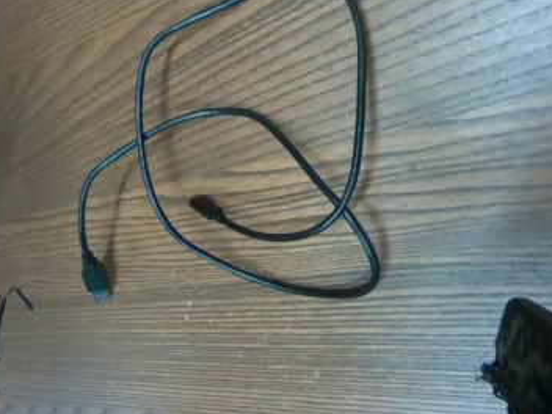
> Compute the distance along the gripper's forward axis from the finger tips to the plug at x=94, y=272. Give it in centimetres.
22.8 centimetres
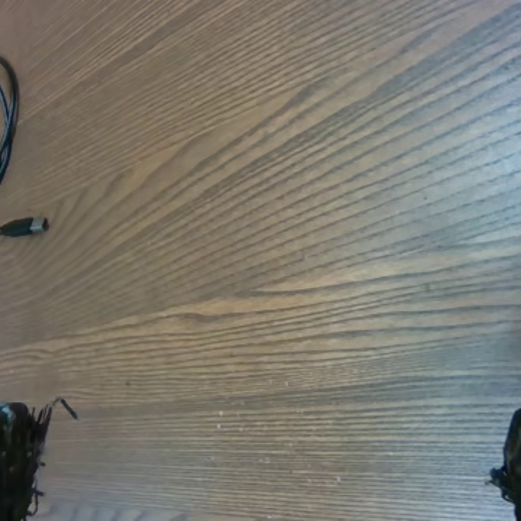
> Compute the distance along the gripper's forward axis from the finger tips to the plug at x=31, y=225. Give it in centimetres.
34.3 centimetres
